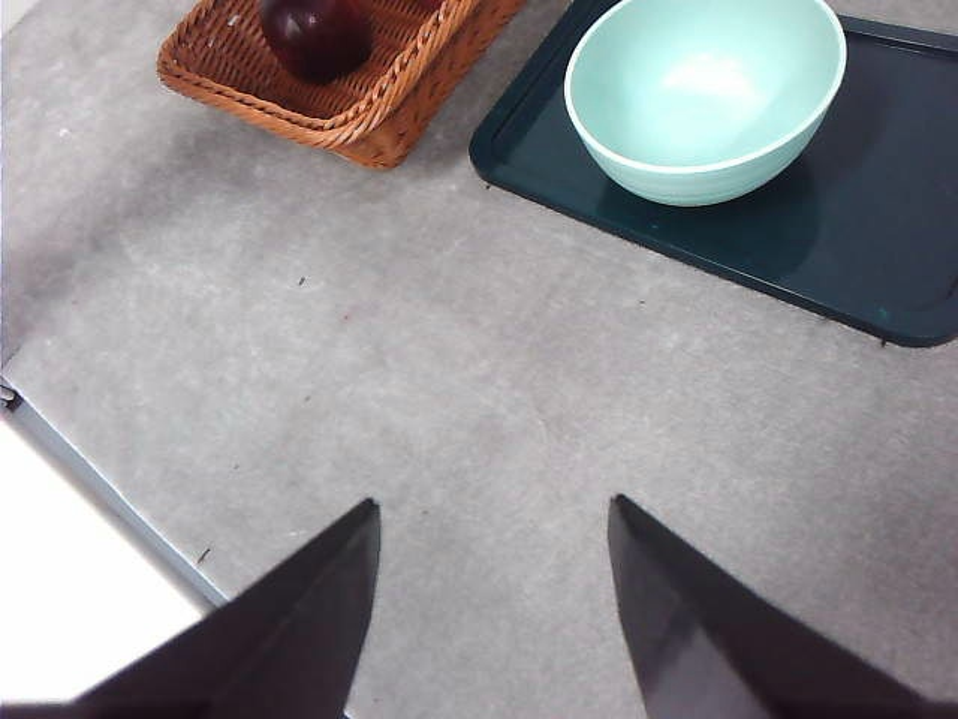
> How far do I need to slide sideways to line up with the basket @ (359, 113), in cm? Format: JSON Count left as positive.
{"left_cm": 6.8}
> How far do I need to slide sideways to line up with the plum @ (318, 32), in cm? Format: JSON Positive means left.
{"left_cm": 10.6}
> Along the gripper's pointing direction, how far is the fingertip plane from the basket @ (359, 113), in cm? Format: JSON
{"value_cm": 26.6}
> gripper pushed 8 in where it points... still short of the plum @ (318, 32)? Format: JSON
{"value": true}
